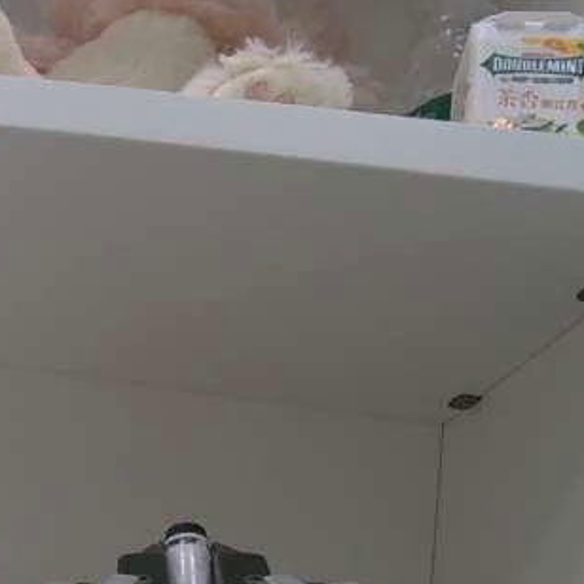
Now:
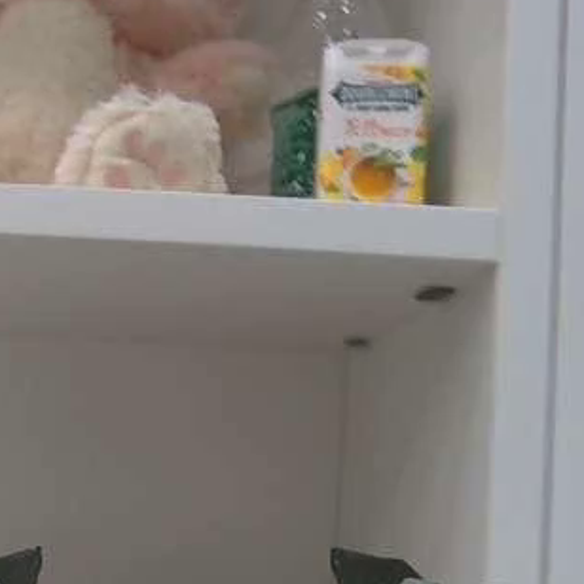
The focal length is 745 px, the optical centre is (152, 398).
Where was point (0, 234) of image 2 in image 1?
[104, 140]
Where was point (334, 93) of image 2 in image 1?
[485, 64]
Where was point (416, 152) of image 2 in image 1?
[583, 126]
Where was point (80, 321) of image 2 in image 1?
[152, 346]
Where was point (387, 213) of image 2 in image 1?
[578, 145]
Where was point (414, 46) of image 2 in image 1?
[577, 21]
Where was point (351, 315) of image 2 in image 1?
[480, 340]
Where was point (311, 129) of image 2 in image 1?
hidden
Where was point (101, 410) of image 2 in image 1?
[158, 465]
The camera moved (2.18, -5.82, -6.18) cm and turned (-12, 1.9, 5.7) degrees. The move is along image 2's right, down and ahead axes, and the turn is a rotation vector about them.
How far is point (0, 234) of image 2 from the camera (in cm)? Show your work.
In image 1: (104, 140)
Lens distortion: small
Corrected for the turn = (104, 140) rotated by (12, -1.9, -5.7) degrees = (36, -44)
Disparity in y = -44 - 234 = -278 px
Pixels from centre = -44 - 398 = -442 px
Depth = (focal length · move down - pixels from centre · move ahead) / disparity = (745 · (-5.82) - (-442) · (-6.18)) / (-278) = (-4335.9 - 2731.56) / (-278) = -7067.46 / (-278) = 25.4 cm
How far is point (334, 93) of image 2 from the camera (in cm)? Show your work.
In image 1: (485, 64)
Lens distortion: small
Corrected for the turn = (485, 64) rotated by (12, -1.9, -5.7) degrees = (451, -175)
Disparity in y = -175 - 93 = -268 px
Pixels from centre = -175 - 398 = -573 px
Depth = (focal length · move down - pixels from centre · move ahead) / disparity = (745 · (-5.82) - (-573) · (-6.18)) / (-268) = (-4335.9 - 3541.14) / (-268) = -7877.04 / (-268) = 29.4 cm
